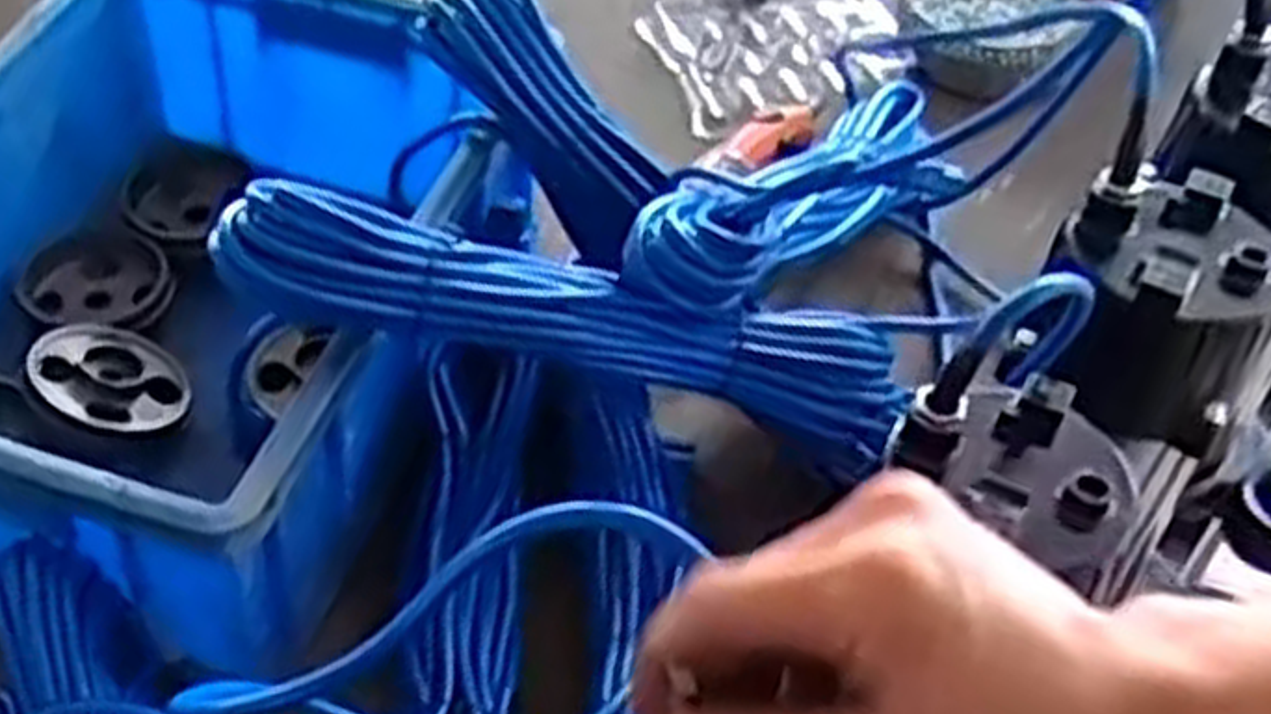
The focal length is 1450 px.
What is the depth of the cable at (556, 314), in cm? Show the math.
Opposite edges: (228, 209), (897, 415)
True size ~ 33.7 cm
Apparent size = sqrt((897 - 228)**2 + (415 - 209)**2) = 700 px
Depth = focal length * true size / apparent size = 1450 * 33.7 / 700 = 69.8 cm
